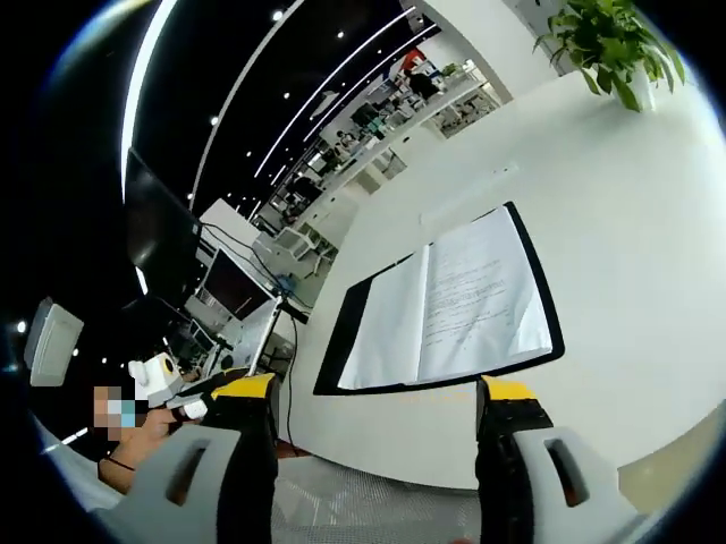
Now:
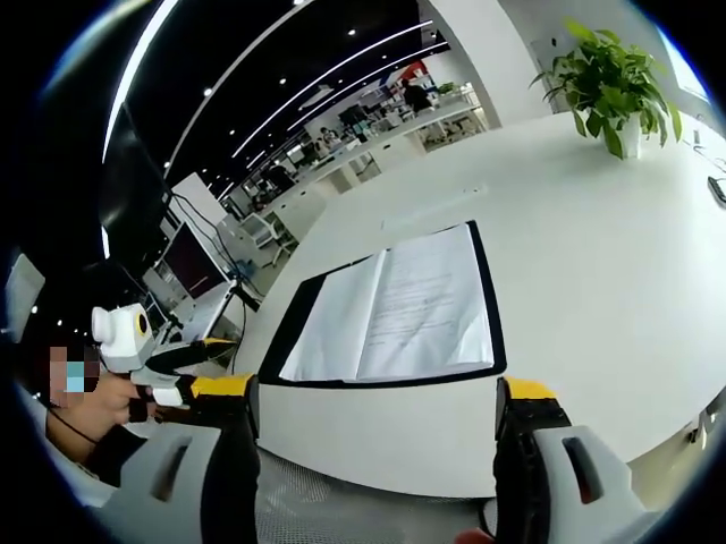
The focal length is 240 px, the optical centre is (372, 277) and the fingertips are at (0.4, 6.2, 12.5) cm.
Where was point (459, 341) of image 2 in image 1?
[517, 330]
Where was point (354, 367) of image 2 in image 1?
[414, 369]
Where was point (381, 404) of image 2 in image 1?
[445, 402]
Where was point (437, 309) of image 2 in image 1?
[490, 300]
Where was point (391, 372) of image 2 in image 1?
[452, 369]
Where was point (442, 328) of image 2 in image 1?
[498, 318]
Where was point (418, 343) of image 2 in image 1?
[475, 337]
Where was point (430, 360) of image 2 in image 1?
[490, 353]
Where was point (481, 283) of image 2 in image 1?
[530, 267]
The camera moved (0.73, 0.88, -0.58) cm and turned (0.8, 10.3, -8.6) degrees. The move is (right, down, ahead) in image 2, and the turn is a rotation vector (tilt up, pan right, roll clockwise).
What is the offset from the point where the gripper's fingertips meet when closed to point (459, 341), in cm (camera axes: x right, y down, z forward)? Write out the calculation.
Same point in image 1: (517, 330)
Lens distortion: too large to triangulate
Depth by eye: about 26.5 cm
Right of the camera: about 10.3 cm
Down from the camera: about 7.7 cm
Offset = (right, down, depth) - fingertips = (10.3, 7.7, 26.5) - (0.4, 6.2, 12.5) = (9.9, 1.5, 14.0) cm
Between the fingers? no
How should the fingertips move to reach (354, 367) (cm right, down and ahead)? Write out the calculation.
Same point in image 1: (414, 369)
Lens distortion: small
Without the rotation = (414, 369) rotated by (-0.8, -10.3, 8.6) degrees = (356, 374)
Disparity in y = 374 - 367 = 7 px, too small to triangulate
Depth by eye: about 33.2 cm
Right of the camera: about -2.7 cm
Down from the camera: about 13.3 cm
Offset = (right, down, depth) - fingertips = (-2.7, 13.3, 33.2) - (0.4, 6.2, 12.5) = (-3.1, 7.1, 20.7) cm
Between the fingers? no
